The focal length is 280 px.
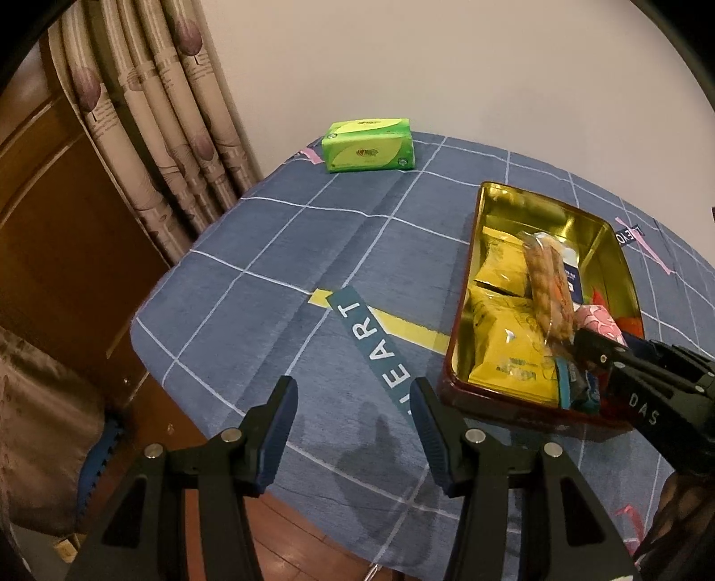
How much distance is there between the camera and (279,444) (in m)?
0.086

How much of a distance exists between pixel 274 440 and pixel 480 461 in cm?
6.4

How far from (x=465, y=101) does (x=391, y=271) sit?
397mm

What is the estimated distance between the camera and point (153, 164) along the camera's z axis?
1.718 ft

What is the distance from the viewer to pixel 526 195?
24.6 cm

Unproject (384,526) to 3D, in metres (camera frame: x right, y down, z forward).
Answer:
(0.022, 0.147, 0.140)

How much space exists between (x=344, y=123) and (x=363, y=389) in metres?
0.404

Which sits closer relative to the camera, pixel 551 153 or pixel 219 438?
pixel 219 438

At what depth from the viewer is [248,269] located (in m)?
0.295

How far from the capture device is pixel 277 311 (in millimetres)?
254

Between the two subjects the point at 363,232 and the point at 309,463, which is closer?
the point at 309,463

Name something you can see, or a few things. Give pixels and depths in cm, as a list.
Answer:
- green tissue pack [369,145]: 34.7 cm

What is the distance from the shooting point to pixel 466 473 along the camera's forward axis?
0.062m

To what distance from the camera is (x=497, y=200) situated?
26.9cm

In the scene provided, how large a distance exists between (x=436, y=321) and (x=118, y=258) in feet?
2.729

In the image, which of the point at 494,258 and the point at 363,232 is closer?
the point at 494,258

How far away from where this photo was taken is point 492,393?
0.461ft

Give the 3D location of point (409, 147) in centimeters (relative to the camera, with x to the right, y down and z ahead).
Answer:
(8.2, -22.9, 33.9)
